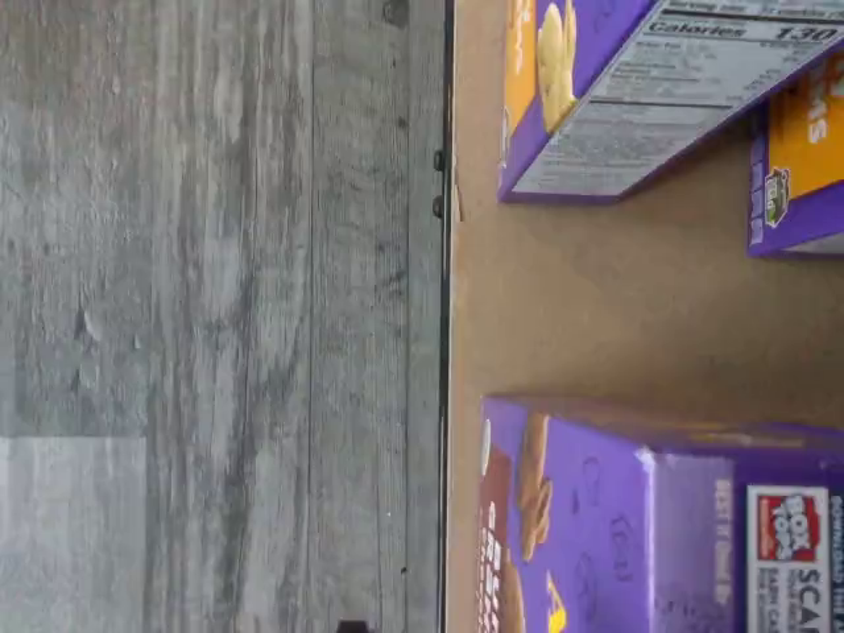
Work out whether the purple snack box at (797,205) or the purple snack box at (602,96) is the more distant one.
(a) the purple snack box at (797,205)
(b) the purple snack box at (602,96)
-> (a)
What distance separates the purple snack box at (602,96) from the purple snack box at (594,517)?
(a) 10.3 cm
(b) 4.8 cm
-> (a)
